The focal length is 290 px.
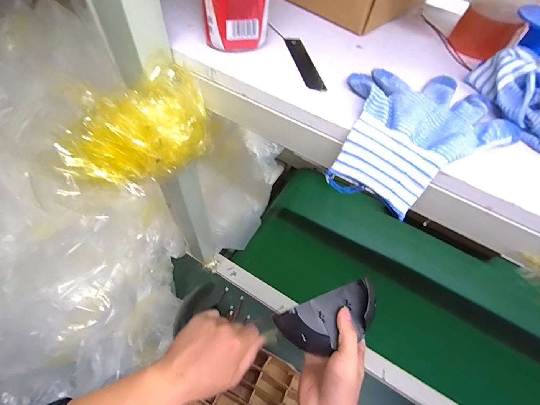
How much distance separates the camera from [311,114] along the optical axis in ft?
0.858

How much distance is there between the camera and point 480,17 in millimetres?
338

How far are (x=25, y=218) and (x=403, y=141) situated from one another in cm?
73.5

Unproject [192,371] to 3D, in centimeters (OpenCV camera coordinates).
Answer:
(-8.1, 17.6, 29.9)

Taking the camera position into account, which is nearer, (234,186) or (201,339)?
(201,339)

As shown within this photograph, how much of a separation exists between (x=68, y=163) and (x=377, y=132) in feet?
0.841

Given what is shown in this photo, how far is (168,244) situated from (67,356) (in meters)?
0.254

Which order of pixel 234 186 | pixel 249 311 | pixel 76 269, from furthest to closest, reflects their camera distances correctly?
1. pixel 234 186
2. pixel 249 311
3. pixel 76 269

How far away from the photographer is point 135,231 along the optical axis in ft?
1.995

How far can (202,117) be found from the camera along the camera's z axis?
0.938 feet

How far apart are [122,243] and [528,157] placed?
63.1cm

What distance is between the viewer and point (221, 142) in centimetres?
70.9

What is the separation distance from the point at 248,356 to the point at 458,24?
18.66 inches

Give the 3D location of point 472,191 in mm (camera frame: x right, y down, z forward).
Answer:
(164, -9, 232)

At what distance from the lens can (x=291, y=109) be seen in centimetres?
27.1

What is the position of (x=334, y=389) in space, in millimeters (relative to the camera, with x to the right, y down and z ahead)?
(65, 190, 291)

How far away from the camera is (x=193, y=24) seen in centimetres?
34.2

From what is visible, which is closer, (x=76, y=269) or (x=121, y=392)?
(x=121, y=392)

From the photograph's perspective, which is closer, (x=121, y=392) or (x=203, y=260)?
(x=121, y=392)

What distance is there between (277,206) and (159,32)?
64.0 centimetres

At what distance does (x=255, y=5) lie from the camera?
277 mm

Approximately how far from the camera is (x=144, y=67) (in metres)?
0.279

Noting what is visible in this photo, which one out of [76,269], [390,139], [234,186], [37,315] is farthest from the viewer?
[234,186]
